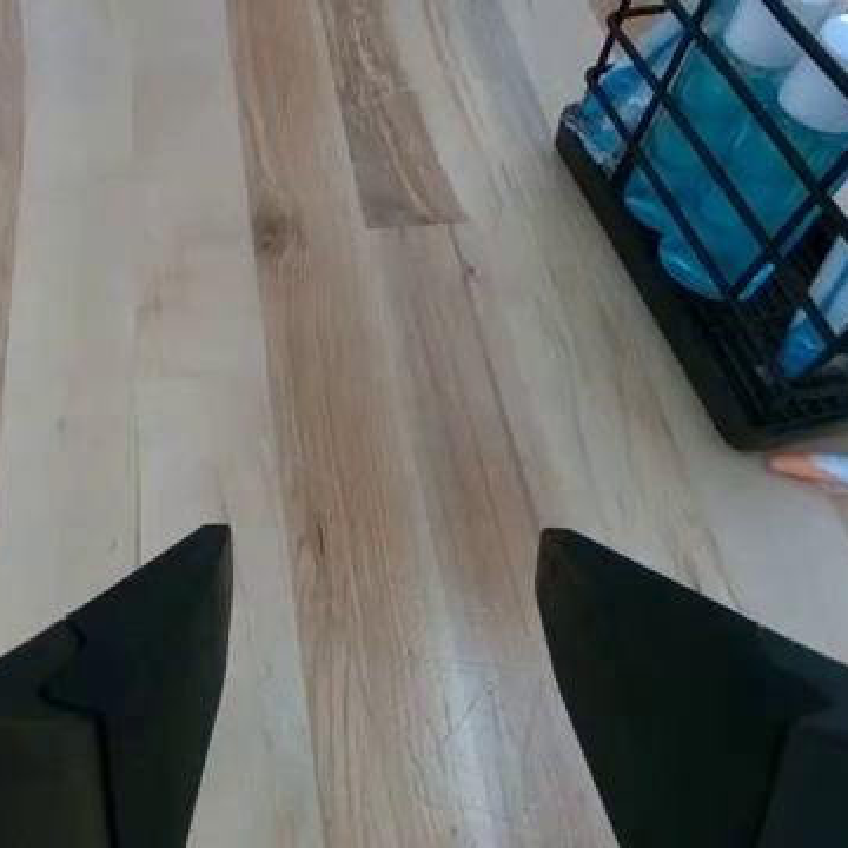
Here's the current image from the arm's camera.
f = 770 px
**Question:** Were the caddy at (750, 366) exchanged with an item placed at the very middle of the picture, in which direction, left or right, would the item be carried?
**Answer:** Right.

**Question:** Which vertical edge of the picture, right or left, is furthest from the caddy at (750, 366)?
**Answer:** Left.

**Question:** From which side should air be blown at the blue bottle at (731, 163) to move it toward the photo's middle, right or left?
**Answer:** Right.

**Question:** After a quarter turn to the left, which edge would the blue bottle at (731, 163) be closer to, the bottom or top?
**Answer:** Top.

